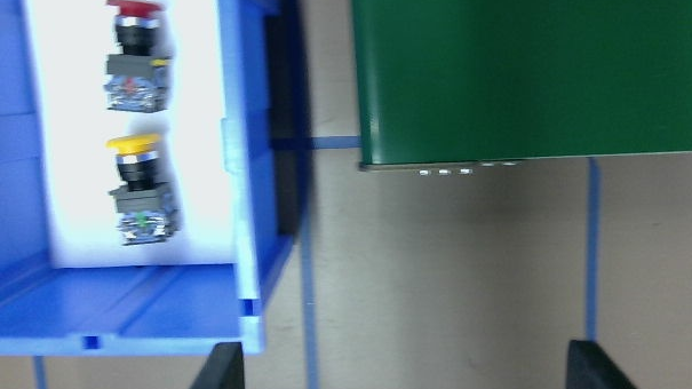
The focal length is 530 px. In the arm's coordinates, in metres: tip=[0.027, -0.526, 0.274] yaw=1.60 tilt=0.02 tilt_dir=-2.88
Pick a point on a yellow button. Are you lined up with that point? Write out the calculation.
Yellow button: pixel (135, 144)
Going straight down, the gripper lands at: (388, 199)
Offset right in the image ≈ -0.180 m
Offset up in the image ≈ 0.053 m
Image right, in the arm's axes = (cos(yaw), sin(yaw)) = (cos(1.60), sin(1.60)) = (-0.029, 1.000)
Image up, in the arm's axes = (-sin(yaw), cos(yaw)) = (-1.000, -0.029)
Move = offset right * image right + offset up * image up = -0.180 * (-0.029, 1.000) + 0.053 * (-1.000, -0.029) = (-0.048, -0.182) m
Goal = tip + move = (0.027, -0.526) + (-0.048, -0.182) = (-0.021, -0.708) m
Length of the move = sqrt((-0.048)^2 + (-0.182)^2) = 0.188 m
Lined up (within 0.02 m)? 0.188 >= 0.02, so no
